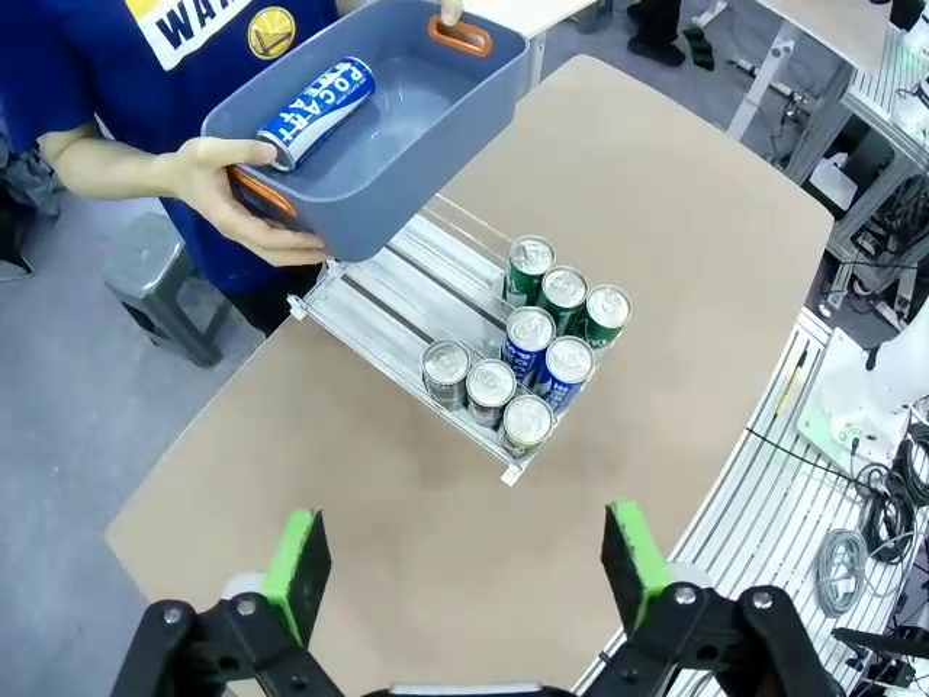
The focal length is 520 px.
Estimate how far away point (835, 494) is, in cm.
74.6
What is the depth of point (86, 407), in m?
1.520
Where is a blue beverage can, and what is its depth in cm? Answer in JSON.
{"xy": [530, 325], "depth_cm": 54.7}
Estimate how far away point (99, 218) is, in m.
1.811
